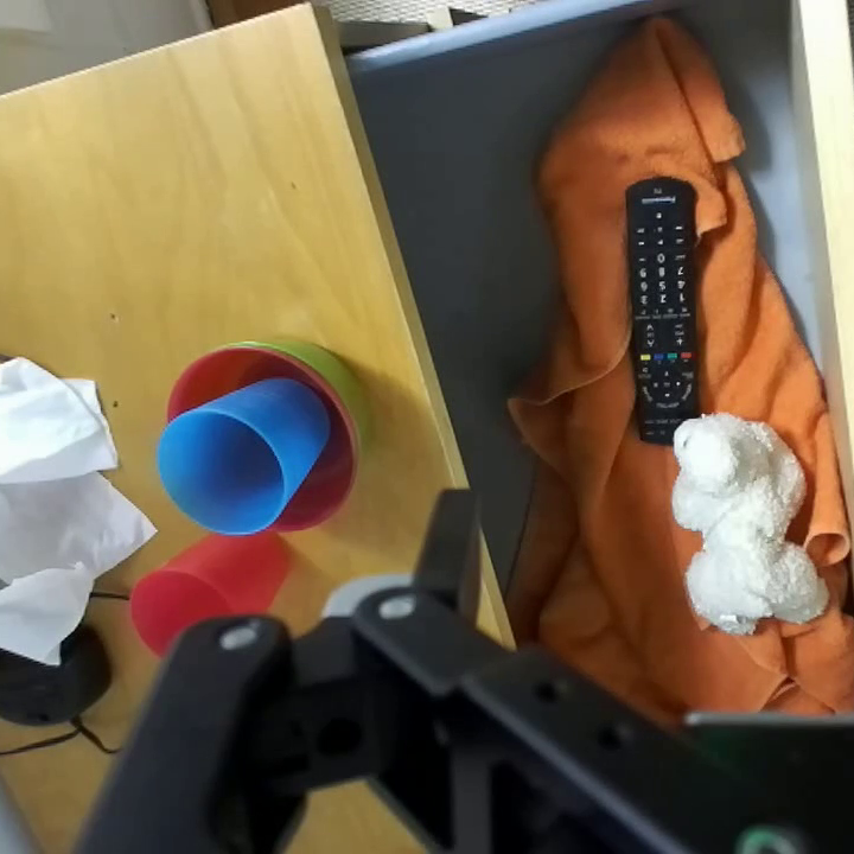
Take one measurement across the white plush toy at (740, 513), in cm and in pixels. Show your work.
Physical size: about 15.8 cm
Endpoints: (720, 413), (762, 617)
Size in pixels = sqrt((762 - 720)^2 + (617 - 413)^2) = 208 px
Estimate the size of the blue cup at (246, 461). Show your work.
Physical size: about 9.4 cm
Endpoints: (169, 494), (329, 427)
Size in pixels = sqrt((329 - 169)^2 + (494 - 427)^2) = 173 px
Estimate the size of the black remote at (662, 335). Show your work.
Physical size: about 20.9 cm
Endpoints: (659, 178), (665, 443)
Size in pixels = sqrt((665 - 659)^2 + (443 - 178)^2) = 265 px
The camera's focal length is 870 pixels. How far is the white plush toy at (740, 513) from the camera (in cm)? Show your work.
Distance = focal length * physical size / size in pixels = 870 * 15.8 / 208 = 66.1 cm
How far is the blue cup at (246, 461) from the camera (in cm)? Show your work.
Distance = focal length * physical size / size in pixels = 870 * 9.4 / 173 = 47.3 cm
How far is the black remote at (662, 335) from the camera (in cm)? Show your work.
Distance = focal length * physical size / size in pixels = 870 * 20.9 / 265 = 68.6 cm
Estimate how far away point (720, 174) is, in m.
0.655
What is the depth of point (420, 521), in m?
0.577
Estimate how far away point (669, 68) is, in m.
0.628
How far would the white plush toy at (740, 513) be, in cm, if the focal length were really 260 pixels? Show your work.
Distance = focal length * physical size / size in pixels = 260 * 15.8 / 208 = 19.8 cm
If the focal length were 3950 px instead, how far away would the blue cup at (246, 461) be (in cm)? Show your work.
Distance = focal length * physical size / size in pixels = 3950 * 9.4 / 173 = 214.6 cm
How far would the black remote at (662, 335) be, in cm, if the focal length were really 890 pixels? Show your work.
Distance = focal length * physical size / size in pixels = 890 * 20.9 / 265 = 70.2 cm
